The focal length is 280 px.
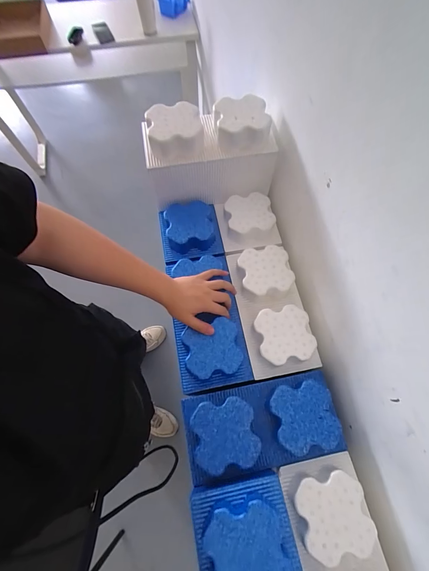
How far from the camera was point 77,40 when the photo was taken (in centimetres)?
124.7

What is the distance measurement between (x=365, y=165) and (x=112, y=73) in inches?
65.93

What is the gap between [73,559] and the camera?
2.864ft

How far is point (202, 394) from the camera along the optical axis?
22.66 inches

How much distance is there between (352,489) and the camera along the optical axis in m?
0.474

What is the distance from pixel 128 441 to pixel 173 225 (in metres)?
0.461

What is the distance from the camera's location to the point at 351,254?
0.464 metres

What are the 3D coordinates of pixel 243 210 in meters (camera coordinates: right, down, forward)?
(0.072, -0.189, 0.697)

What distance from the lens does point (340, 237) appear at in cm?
48.6

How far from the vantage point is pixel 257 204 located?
2.281ft

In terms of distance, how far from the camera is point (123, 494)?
53.58 inches

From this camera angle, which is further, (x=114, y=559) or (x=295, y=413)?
(x=114, y=559)

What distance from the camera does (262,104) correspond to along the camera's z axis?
2.049 ft

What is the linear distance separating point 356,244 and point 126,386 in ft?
1.560

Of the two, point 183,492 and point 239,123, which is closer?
point 239,123

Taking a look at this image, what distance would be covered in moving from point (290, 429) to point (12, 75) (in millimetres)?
2130

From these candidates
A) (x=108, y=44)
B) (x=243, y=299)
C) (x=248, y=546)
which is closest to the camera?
(x=248, y=546)

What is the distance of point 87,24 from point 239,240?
1564 millimetres

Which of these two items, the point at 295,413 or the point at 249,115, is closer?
the point at 295,413

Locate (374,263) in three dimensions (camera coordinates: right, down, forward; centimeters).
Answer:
(23.7, -3.3, 41.4)

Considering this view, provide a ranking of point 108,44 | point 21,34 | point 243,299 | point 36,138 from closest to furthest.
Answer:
point 243,299
point 21,34
point 108,44
point 36,138

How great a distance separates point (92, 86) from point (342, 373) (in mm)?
2709

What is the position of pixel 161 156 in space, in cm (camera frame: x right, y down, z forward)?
(-11.8, -28.5, 61.5)
